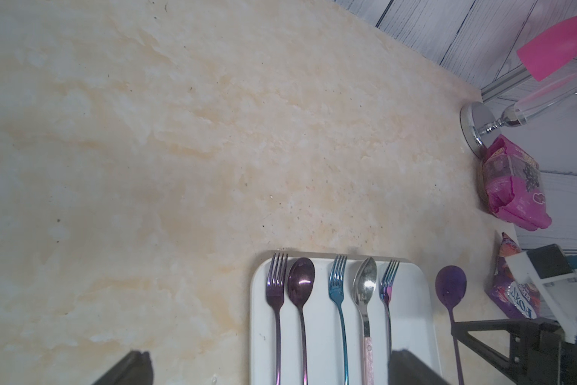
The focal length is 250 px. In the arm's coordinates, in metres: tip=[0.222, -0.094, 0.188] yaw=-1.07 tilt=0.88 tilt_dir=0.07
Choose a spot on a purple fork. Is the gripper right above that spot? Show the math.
Purple fork: pixel (277, 272)
Going straight down, the gripper lands at: (175, 313)
Offset right in the image ≈ 0.104 m
Offset up in the image ≈ 0.039 m
Image right, in the arm's axes = (cos(yaw), sin(yaw)) = (cos(-1.07), sin(-1.07)) = (0.480, -0.877)
Image up, in the arm's axes = (-sin(yaw), cos(yaw)) = (0.877, 0.480)
Move = offset right * image right + offset up * image up = 0.104 * (0.480, -0.877) + 0.039 * (0.877, 0.480) = (0.084, -0.072) m
Target = tip + move = (0.222, -0.094) + (0.084, -0.072) = (0.306, -0.166) m
Length of the move = sqrt(0.084^2 + (-0.072)^2) = 0.111 m
Lined up (within 0.02 m)? 0.111 >= 0.02, so no
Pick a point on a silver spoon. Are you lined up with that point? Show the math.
Silver spoon: pixel (364, 281)
Going straight down, the gripper lands at: (175, 313)
Offset right in the image ≈ 0.233 m
Offset up in the image ≈ 0.031 m
Image right, in the arm's axes = (cos(yaw), sin(yaw)) = (cos(-1.07), sin(-1.07)) = (0.480, -0.877)
Image up, in the arm's axes = (-sin(yaw), cos(yaw)) = (0.877, 0.480)
Move = offset right * image right + offset up * image up = 0.233 * (0.480, -0.877) + 0.031 * (0.877, 0.480) = (0.139, -0.189) m
Target = tip + move = (0.222, -0.094) + (0.139, -0.189) = (0.361, -0.283) m
Length of the move = sqrt(0.139^2 + (-0.189)^2) = 0.235 m
Lined up (within 0.02 m)? 0.235 >= 0.02, so no
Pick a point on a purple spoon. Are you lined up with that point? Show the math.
Purple spoon: pixel (447, 295)
Going straight down, the gripper lands at: (175, 313)
Offset right in the image ≈ 0.350 m
Offset up in the image ≈ 0.014 m
Image right, in the arm's axes = (cos(yaw), sin(yaw)) = (cos(-1.07), sin(-1.07)) = (0.480, -0.877)
Image up, in the arm's axes = (-sin(yaw), cos(yaw)) = (0.877, 0.480)
Move = offset right * image right + offset up * image up = 0.350 * (0.480, -0.877) + 0.014 * (0.877, 0.480) = (0.180, -0.300) m
Target = tip + move = (0.222, -0.094) + (0.180, -0.300) = (0.402, -0.394) m
Length of the move = sqrt(0.180^2 + (-0.300)^2) = 0.350 m
Lined up (within 0.02 m)? 0.350 >= 0.02, so no
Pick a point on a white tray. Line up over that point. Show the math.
White tray: pixel (412, 324)
Going straight down, the gripper lands at: (175, 313)
Offset right in the image ≈ 0.337 m
Offset up in the image ≈ -0.025 m
Image right, in the arm's axes = (cos(yaw), sin(yaw)) = (cos(-1.07), sin(-1.07)) = (0.480, -0.877)
Image up, in the arm's axes = (-sin(yaw), cos(yaw)) = (0.877, 0.480)
Move = offset right * image right + offset up * image up = 0.337 * (0.480, -0.877) + (-0.025) * (0.877, 0.480) = (0.140, -0.308) m
Target = tip + move = (0.222, -0.094) + (0.140, -0.308) = (0.362, -0.402) m
Length of the move = sqrt(0.140^2 + (-0.308)^2) = 0.338 m
Lined up already (within 0.02 m)? 0.338 >= 0.02, so no
